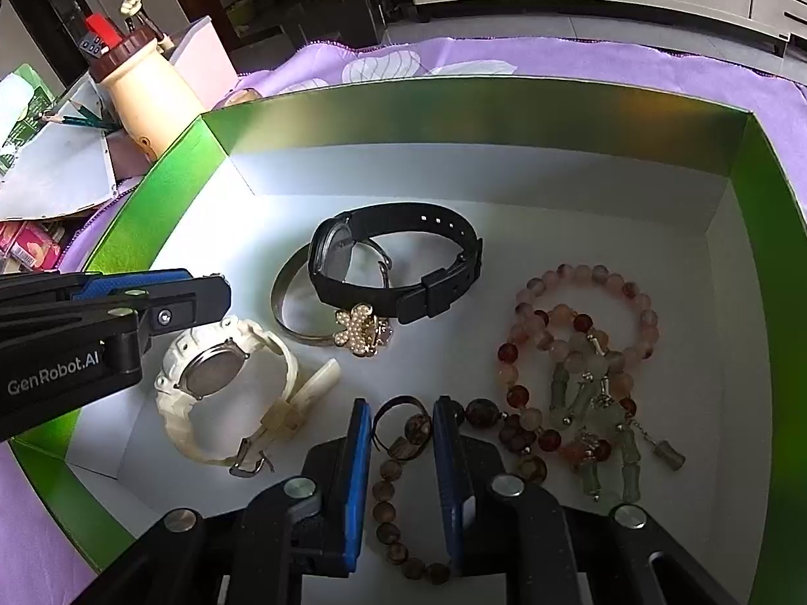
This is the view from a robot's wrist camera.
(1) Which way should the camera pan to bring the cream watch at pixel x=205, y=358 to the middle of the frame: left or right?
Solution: left
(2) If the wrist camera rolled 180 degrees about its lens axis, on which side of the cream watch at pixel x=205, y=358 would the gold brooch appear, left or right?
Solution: left
